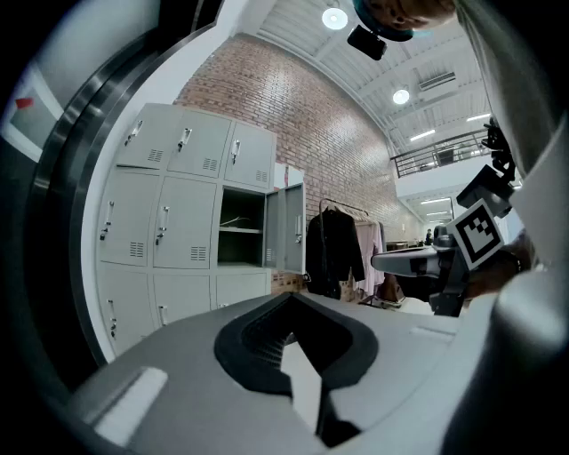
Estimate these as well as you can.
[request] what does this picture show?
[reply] a fisheye view of a room with a brick wall, grey metal lockers, a clothes rack and a device with a black and white square marker on the right.
[request] Is it the case that the open door at column 287, row 227 lies farther from the camera than the spot at column 380, row 136? (yes/no)
[reply] No
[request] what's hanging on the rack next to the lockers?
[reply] dark and light pink clothes
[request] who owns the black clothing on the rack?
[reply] can't tell from the photo
